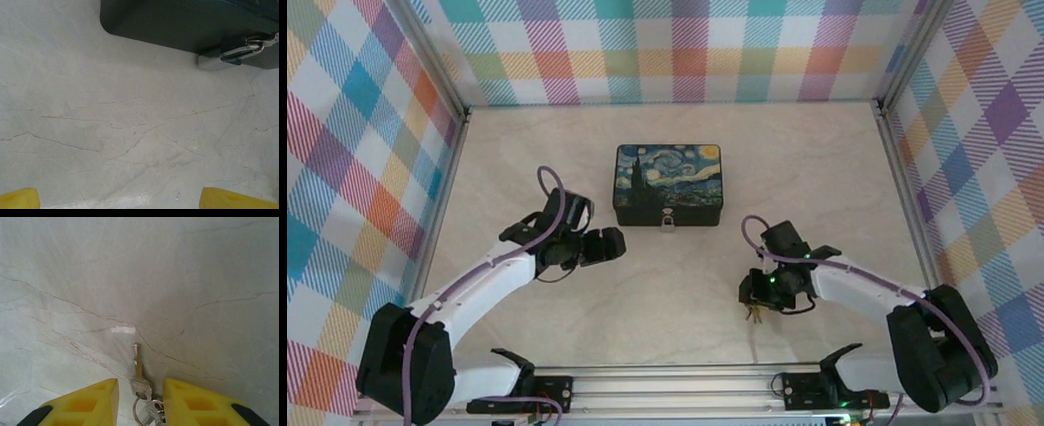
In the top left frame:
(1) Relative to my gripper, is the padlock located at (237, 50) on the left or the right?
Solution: Right
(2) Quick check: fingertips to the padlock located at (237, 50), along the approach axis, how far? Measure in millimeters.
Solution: Approximately 112mm
